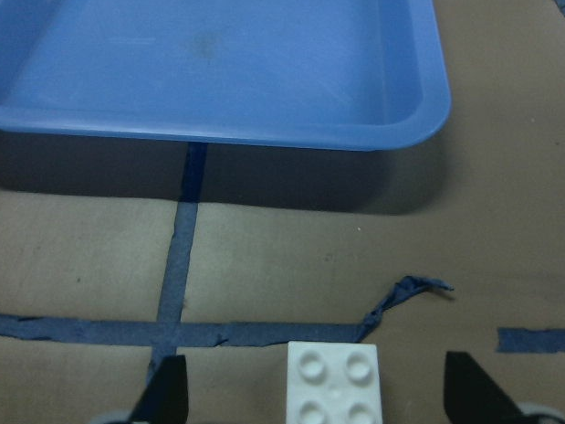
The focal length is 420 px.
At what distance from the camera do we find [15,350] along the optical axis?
17.2 centimetres

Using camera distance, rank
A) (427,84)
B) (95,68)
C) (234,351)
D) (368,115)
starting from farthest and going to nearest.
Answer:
1. (95,68)
2. (368,115)
3. (427,84)
4. (234,351)

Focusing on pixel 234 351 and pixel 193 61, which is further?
pixel 193 61

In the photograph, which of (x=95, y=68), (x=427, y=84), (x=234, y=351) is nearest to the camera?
(x=234, y=351)

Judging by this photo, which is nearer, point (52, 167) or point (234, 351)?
point (234, 351)

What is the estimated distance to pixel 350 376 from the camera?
0.475 ft

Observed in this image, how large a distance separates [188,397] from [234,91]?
0.168 m

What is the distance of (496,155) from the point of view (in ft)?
0.734

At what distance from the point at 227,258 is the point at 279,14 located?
0.185 metres

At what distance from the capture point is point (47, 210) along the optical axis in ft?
0.678

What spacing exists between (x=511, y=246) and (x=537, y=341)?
44 mm

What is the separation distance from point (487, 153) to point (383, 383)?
13.5 cm

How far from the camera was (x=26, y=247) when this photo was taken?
197 mm

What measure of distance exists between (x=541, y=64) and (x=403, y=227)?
15.8 centimetres

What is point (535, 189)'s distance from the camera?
21.2cm

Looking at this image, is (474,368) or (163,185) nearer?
(474,368)

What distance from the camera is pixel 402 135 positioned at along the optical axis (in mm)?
187

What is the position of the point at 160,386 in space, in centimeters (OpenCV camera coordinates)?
(-3.6, 5.1, 12.3)

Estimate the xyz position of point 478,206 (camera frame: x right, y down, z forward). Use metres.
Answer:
(0.097, -0.003, 0.207)

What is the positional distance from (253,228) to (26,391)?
11.2 cm

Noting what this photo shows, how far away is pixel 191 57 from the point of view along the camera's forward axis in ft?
0.869

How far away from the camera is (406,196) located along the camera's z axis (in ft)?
0.689

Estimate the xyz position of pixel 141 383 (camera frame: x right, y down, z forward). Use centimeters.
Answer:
(-5.5, 6.7, 16.6)
